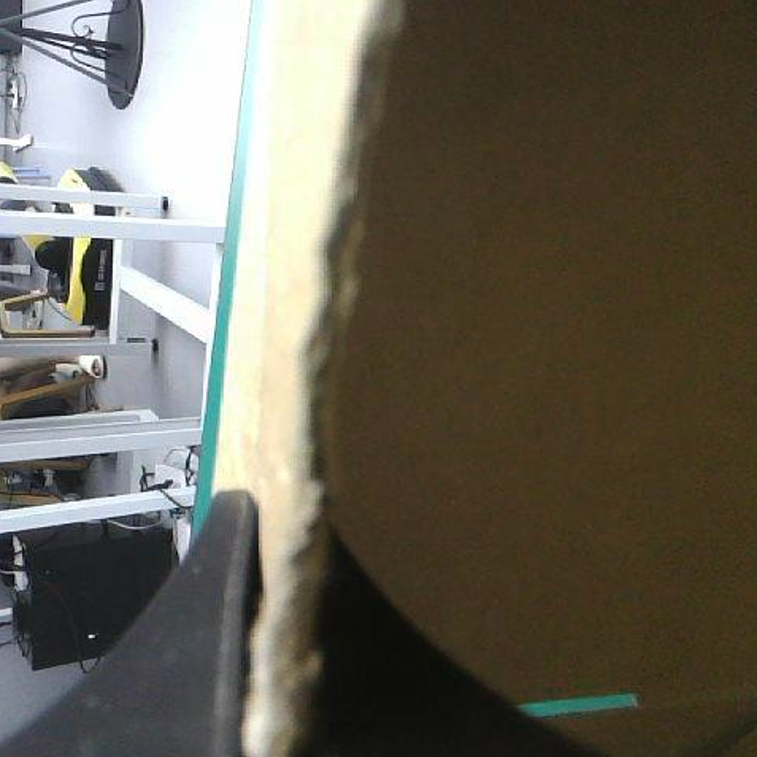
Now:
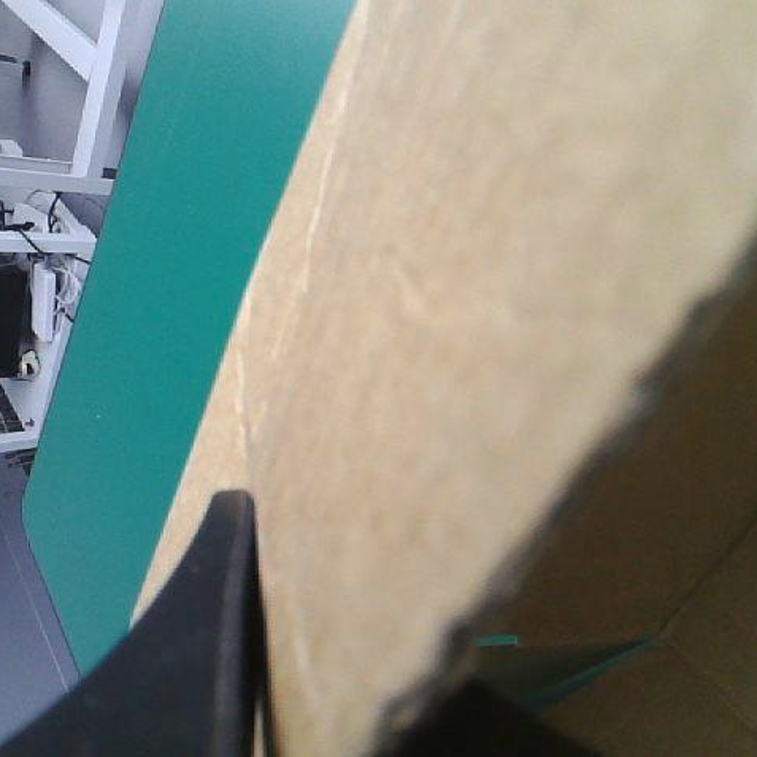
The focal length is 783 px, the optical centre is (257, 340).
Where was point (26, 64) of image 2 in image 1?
[154, 341]
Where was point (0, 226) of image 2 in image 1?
[143, 488]
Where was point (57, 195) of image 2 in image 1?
[191, 450]
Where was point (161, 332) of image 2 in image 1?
hidden
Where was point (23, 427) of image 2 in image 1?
hidden
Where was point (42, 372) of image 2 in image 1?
hidden
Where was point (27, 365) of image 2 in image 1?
hidden
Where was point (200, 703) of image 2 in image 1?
on the gripper
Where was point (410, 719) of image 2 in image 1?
on the gripper
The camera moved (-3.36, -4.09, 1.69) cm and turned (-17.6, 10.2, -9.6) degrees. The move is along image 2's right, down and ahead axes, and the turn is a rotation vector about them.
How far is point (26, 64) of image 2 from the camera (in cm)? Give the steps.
Match in image 1: (154, 341)
Lens distortion: small
Without the rotation = (154, 341) rotated by (17.6, -10.2, 9.6) degrees = (20, 56)
Shift in y = 56 - 64 = -8 px, too small to triangulate
Depth: about 287.5 cm
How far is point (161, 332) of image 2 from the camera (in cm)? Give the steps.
Match in image 1: hidden, so can't triangulate
Depth: about 51.4 cm
